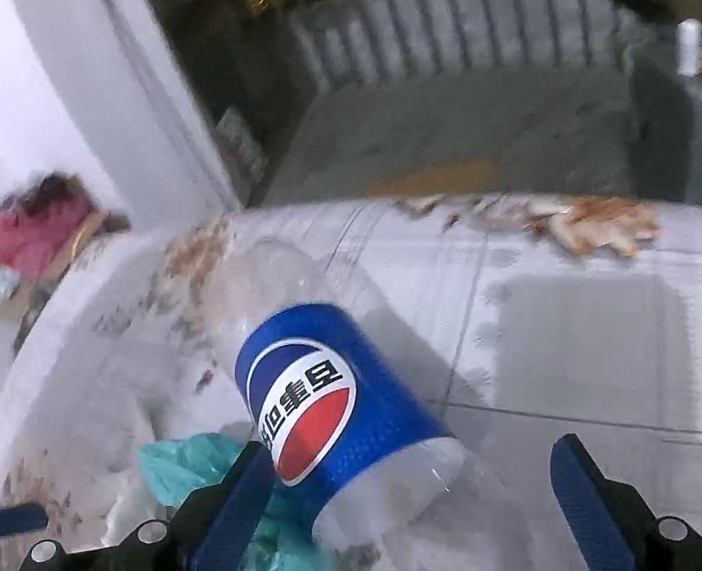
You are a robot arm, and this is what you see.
Q: I need the actual distance from the spot at pixel [363, 121] to the spot at pixel [487, 411], not the on-screen one.
A: Best guess: 183.6 centimeters.
Q: farther from camera: the spot at pixel [665, 161] or the spot at pixel [487, 411]?
A: That's the spot at pixel [665, 161].
Q: Distance, the spot at pixel [479, 45] to the spot at pixel [653, 205]?
A: About 207.5 centimeters apart.
Q: Depth to the spot at pixel [402, 161], please.
A: Somewhere near 142.3 centimeters.
Q: how far is the spot at pixel [665, 161] from the spot at pixel [346, 292] in real life
A: Approximately 79.4 centimeters.
